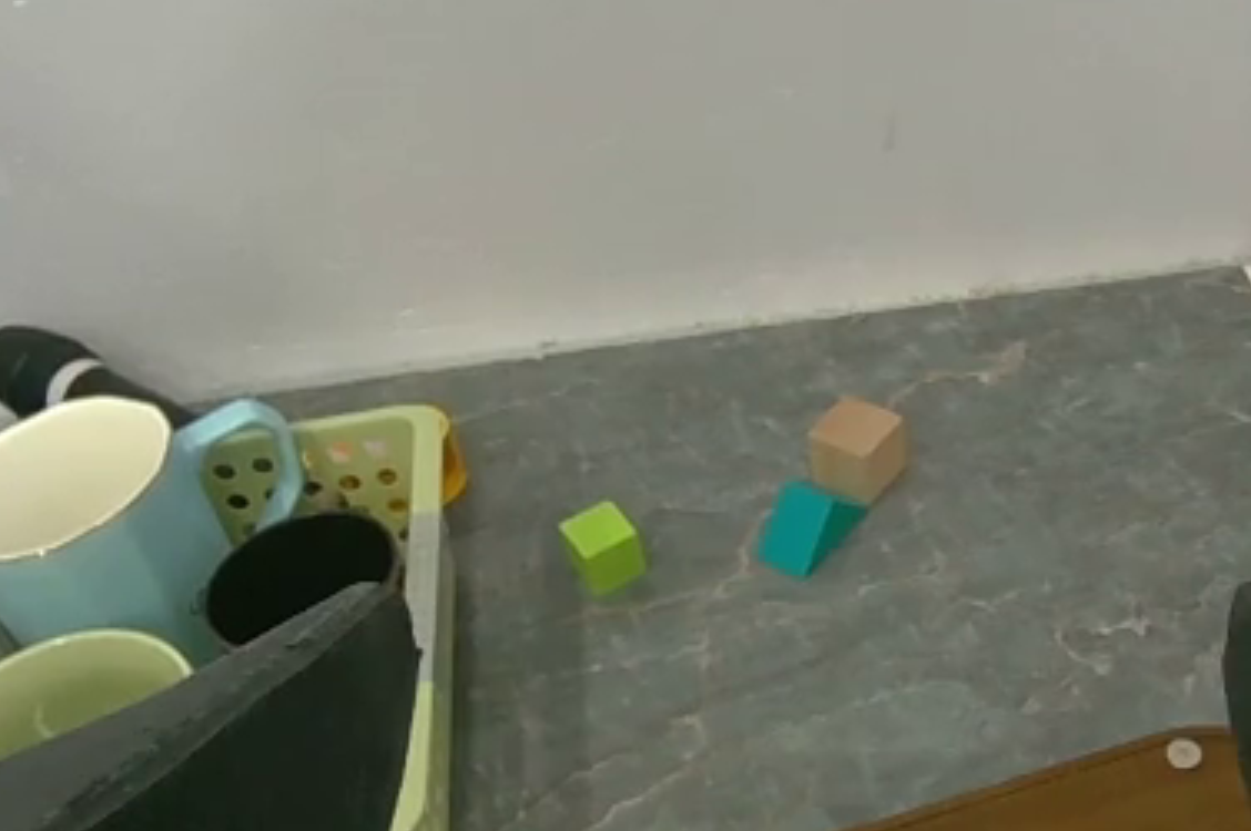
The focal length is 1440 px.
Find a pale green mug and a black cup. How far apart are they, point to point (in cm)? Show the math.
Pale green mug: at (88, 673), depth ≈ 47.3 cm
Black cup: at (344, 550), depth ≈ 51.3 cm
Difference across the image ≈ 8.1 cm
Depth difference = 51.3 - 47.3 = 4.0 cm
Straight-line distance = √(difference across the image² + depth difference²) = √(8.1² + 4.0²) = 9.0 cm
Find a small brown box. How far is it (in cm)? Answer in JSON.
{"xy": [863, 433], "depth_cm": 60.9}
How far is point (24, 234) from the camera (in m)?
0.678
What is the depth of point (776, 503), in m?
0.599
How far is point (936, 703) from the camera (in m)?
0.537
